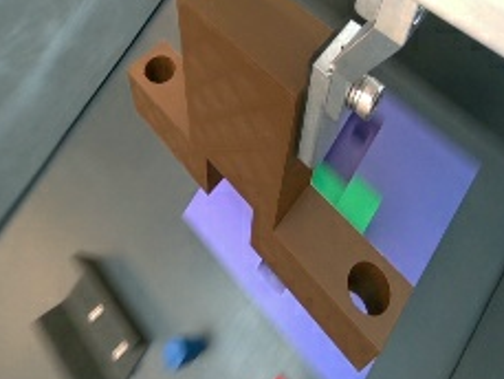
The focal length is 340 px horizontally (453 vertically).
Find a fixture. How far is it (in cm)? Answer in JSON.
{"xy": [97, 331], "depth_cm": 44.1}
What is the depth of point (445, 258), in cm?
39.1
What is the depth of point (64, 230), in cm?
49.1
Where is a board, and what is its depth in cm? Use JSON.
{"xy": [412, 172], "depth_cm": 36.8}
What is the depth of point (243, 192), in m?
0.162
